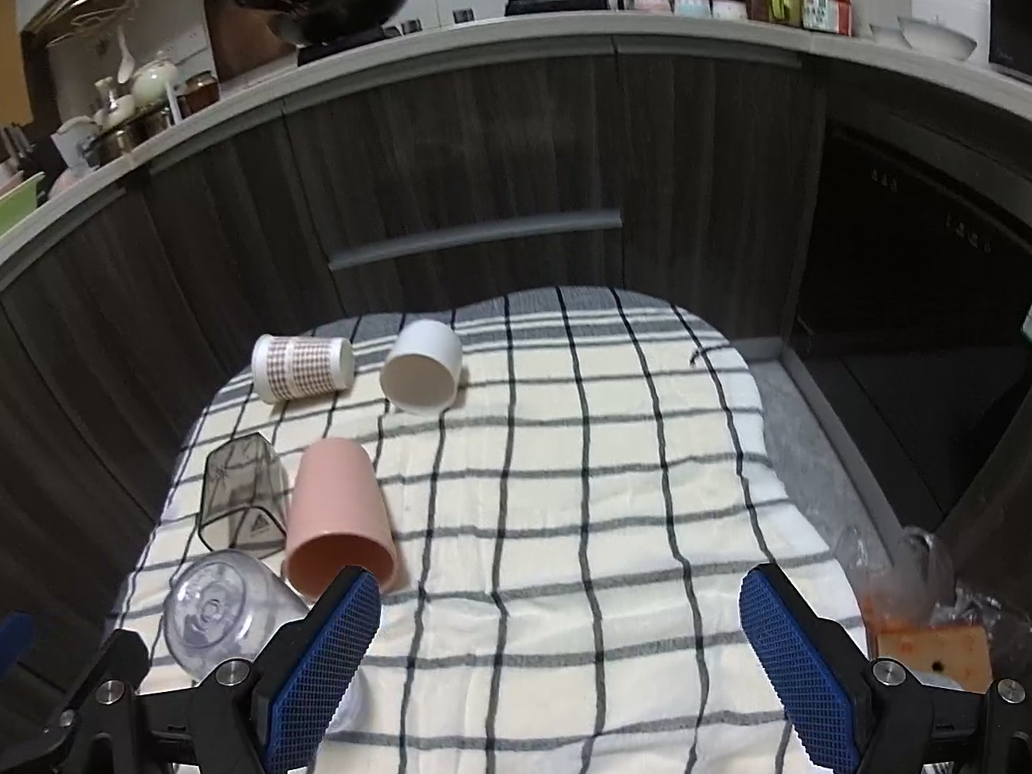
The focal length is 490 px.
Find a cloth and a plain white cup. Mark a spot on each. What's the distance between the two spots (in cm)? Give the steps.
Cloth: at (572, 739), depth ≈ 23.3 cm
Plain white cup: at (425, 358), depth ≈ 38.8 cm
Offset across the image ≈ 25.8 cm
Depth offset = 38.8 - 23.3 = 15.5 cm
Total distance = √(offset across the image² + depth offset²) = √(25.8² + 15.5²) = 30.1 cm
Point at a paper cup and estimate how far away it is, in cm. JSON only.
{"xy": [288, 368], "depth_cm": 42.3}
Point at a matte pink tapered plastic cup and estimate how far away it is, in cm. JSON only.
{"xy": [337, 520], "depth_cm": 26.9}
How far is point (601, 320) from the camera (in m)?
0.508
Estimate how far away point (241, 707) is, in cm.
6.1
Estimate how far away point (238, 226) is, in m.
0.771
